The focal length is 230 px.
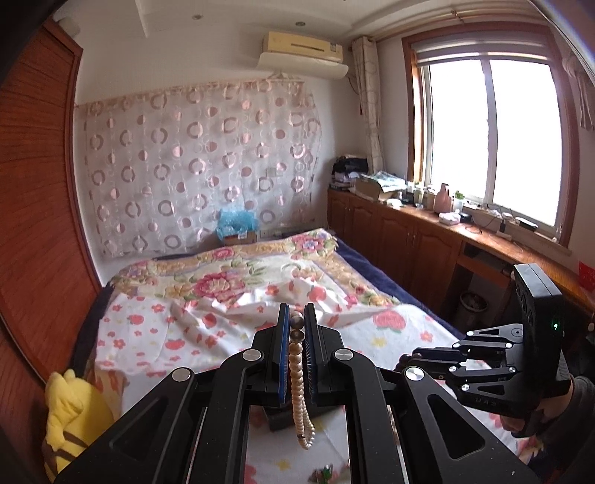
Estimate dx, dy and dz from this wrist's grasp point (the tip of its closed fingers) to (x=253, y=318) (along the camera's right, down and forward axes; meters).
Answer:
(-0.172, 0.219, 0.731)

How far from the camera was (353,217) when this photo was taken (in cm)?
206.3

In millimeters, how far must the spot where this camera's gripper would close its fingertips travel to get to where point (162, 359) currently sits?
712

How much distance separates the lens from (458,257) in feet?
3.755

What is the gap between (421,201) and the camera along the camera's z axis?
1686 mm

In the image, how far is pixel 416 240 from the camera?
144.5 centimetres

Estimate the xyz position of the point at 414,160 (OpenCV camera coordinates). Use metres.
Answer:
(1.036, -0.822, 1.717)

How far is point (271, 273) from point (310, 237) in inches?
17.97

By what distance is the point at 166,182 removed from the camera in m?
1.663

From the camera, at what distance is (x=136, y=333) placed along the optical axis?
0.685 metres

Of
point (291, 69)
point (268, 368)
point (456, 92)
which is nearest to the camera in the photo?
point (268, 368)

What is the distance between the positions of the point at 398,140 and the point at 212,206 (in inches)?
71.93

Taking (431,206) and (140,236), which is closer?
(431,206)

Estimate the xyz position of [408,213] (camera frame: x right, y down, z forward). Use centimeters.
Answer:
(79.8, -28.6, 148.0)

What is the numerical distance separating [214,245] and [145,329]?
55.24 inches

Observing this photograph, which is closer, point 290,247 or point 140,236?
point 290,247

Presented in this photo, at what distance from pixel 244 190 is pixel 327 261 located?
1148mm

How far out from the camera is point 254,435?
25.3cm

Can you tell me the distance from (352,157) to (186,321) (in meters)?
2.015

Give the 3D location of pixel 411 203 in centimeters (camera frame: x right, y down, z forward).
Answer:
(95.6, -41.6, 171.4)

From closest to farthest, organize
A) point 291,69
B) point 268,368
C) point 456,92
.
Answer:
point 268,368 → point 456,92 → point 291,69

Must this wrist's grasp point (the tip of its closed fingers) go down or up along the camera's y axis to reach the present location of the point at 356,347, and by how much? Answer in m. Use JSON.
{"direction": "down", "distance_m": 0.152}

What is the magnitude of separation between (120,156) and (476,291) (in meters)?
3.092

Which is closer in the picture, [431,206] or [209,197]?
[431,206]

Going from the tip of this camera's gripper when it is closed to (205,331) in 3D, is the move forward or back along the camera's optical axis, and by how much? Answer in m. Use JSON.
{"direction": "forward", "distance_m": 0.625}

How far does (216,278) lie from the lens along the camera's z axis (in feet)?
3.853

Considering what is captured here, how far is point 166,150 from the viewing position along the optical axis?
61.14 inches
